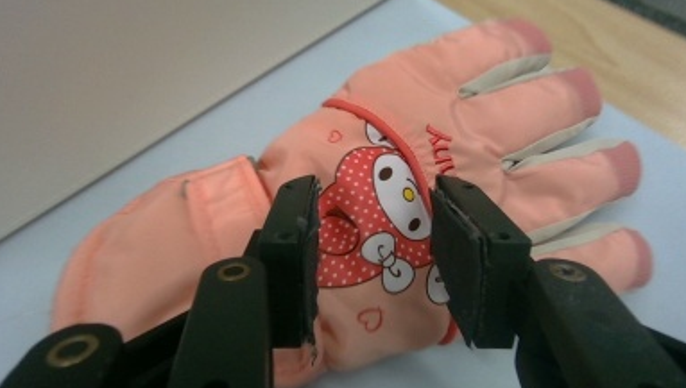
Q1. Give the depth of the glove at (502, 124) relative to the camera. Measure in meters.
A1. Looking through the camera, the glove at (502, 124) is about 0.126 m away.

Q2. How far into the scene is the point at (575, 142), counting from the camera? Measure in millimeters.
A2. The depth of the point at (575, 142) is 153 mm.

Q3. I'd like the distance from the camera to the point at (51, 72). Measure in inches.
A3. The distance from the camera to the point at (51, 72) is 5.3 in.

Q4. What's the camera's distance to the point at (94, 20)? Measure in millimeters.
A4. The point at (94, 20) is at a depth of 132 mm.

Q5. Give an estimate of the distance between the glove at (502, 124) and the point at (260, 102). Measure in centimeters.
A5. The vector from the glove at (502, 124) to the point at (260, 102) has a length of 11.8 cm.

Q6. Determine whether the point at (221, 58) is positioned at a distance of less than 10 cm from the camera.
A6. no

